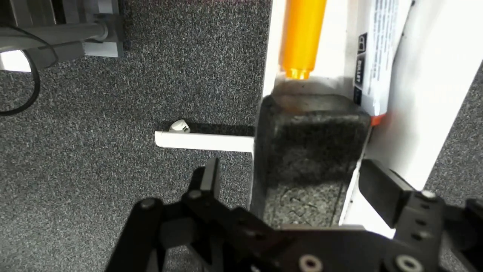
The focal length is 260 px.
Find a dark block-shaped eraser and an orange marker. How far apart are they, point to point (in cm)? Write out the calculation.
Dark block-shaped eraser: pixel (313, 151), depth ≈ 12.9 cm
Orange marker: pixel (303, 33), depth ≈ 12.4 cm
Offset in the image plane ≈ 5.7 cm
Depth offset = 12.9 - 12.4 = 0.5 cm
Straight-line distance = √(offset in the image plane² + depth offset²) = √(5.7² + 0.5²) = 5.7 cm
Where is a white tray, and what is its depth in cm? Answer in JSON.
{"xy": [422, 125], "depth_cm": 13.5}
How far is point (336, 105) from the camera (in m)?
0.130
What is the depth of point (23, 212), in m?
1.204
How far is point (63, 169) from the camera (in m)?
1.102
